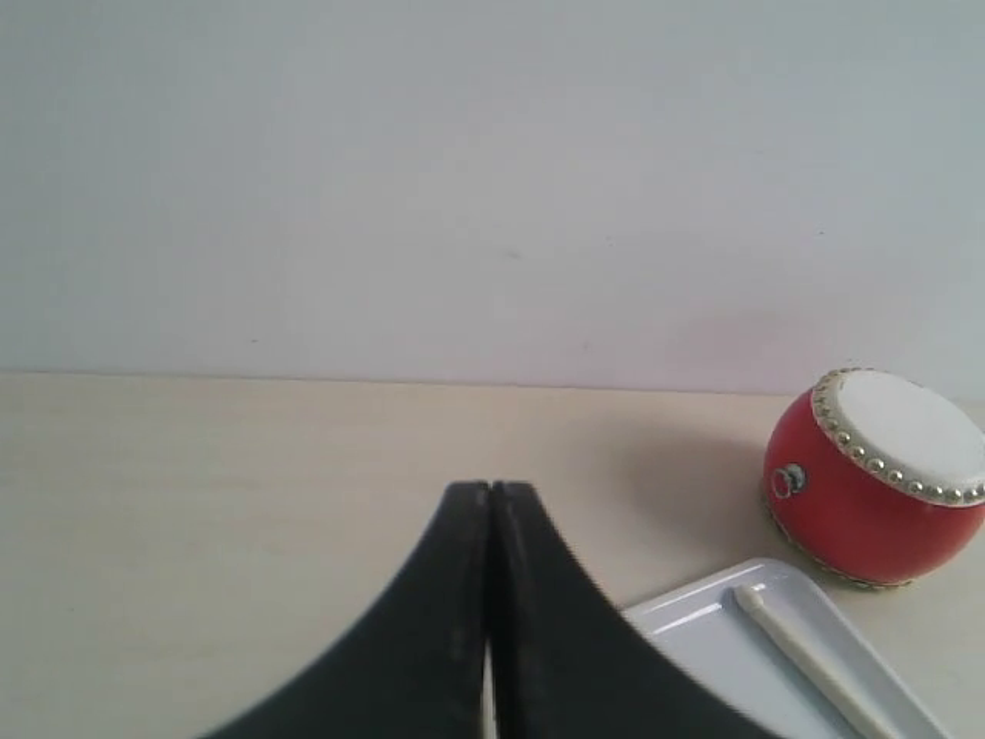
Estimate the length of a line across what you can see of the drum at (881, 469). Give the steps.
True size ≈ 15.4 cm
Endpoints: (812, 556), (941, 395)
Apparent size = √((941 - 812)² + (556 - 395)²) = 206 px
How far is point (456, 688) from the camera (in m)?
0.065
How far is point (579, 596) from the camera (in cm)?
8.3
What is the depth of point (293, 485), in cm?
53.1
